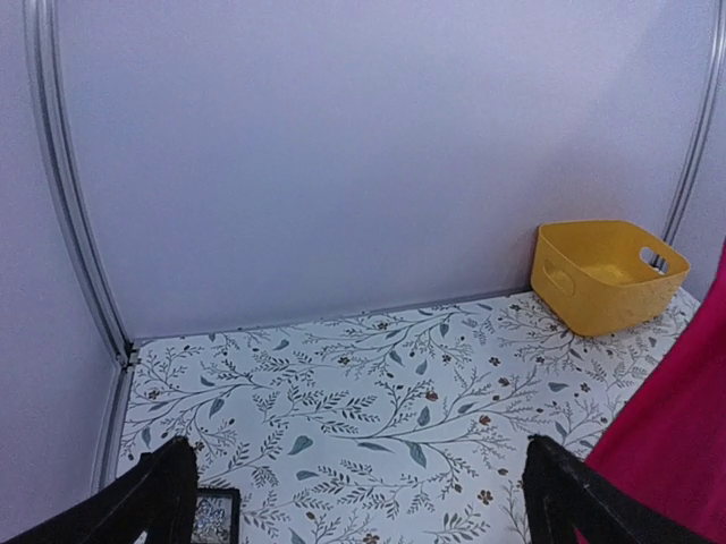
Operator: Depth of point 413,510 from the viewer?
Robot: Looks like 33.2 cm.
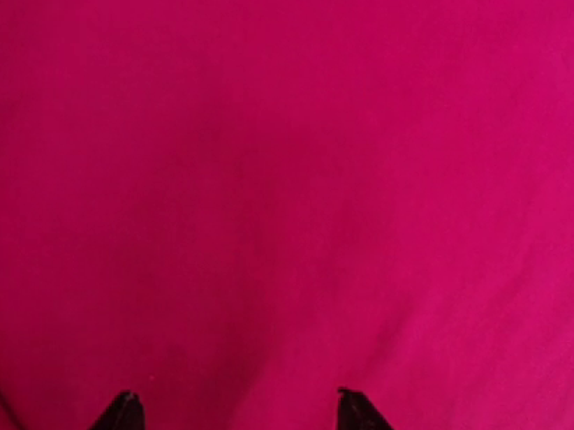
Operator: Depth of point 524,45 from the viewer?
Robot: Looks like 13.2 cm.
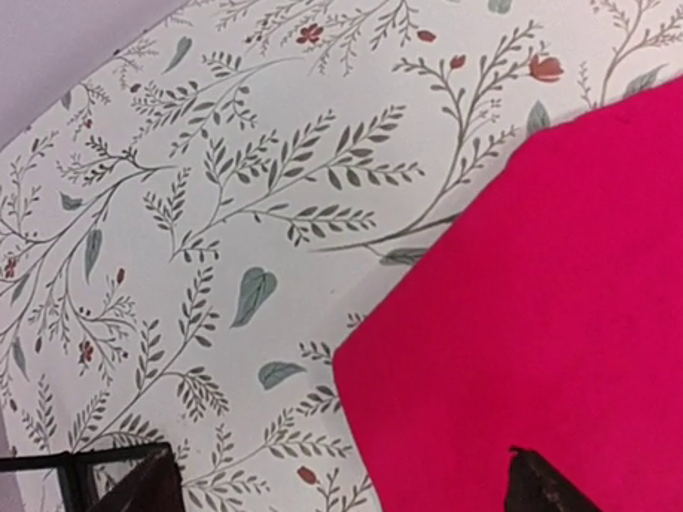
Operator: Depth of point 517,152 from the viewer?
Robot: Looks like 20.7 cm.
